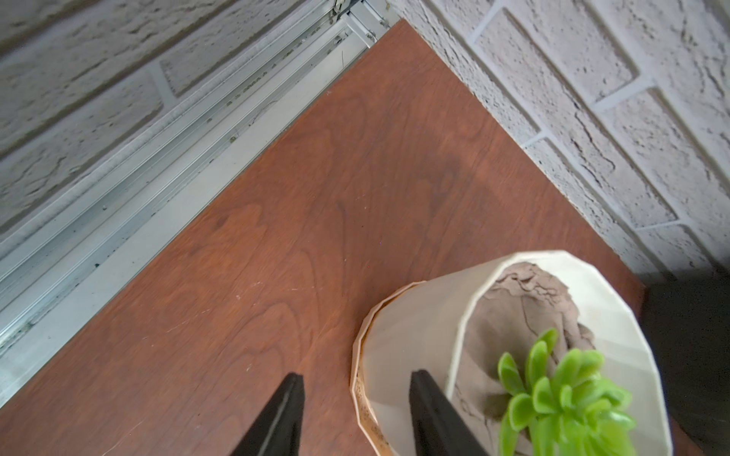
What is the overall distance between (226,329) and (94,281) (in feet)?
0.333

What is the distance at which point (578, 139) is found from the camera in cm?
30.9

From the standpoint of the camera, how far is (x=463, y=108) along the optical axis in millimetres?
318

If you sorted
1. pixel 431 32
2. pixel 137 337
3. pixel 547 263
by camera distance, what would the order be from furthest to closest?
pixel 431 32, pixel 137 337, pixel 547 263

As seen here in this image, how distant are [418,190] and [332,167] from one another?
0.096 meters

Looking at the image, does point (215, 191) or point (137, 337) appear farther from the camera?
point (215, 191)

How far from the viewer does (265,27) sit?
26.0 cm

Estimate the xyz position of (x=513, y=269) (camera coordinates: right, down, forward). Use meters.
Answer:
(0.081, 0.017, 0.134)

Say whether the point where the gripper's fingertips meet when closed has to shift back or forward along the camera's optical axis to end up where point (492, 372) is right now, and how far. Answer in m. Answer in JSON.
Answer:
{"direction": "forward", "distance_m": 0.032}

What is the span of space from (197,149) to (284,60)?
0.128 meters

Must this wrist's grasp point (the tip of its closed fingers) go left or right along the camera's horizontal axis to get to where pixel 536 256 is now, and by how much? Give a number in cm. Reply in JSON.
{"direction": "right", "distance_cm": 8.3}

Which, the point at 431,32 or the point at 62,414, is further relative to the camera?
the point at 431,32

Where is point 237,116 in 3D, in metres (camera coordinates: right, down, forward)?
(-0.117, -0.107, 0.245)

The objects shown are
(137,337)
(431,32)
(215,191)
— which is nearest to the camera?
(137,337)

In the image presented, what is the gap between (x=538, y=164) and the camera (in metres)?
0.361

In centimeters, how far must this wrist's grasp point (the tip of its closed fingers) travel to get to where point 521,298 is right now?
10.2

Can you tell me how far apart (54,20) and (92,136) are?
7.7 centimetres

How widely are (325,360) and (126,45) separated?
0.242 m

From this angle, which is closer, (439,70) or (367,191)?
(367,191)

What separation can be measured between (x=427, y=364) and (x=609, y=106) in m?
0.338

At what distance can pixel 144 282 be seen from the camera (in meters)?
0.173

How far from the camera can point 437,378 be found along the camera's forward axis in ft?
0.318

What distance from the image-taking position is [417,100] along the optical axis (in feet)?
0.967

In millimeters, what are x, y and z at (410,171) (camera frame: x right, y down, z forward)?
(55, -63, 273)

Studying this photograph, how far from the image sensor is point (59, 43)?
0.135 meters

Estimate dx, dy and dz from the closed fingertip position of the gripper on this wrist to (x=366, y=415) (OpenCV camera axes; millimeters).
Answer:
(6, 84, 109)

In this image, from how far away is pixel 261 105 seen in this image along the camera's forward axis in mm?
252
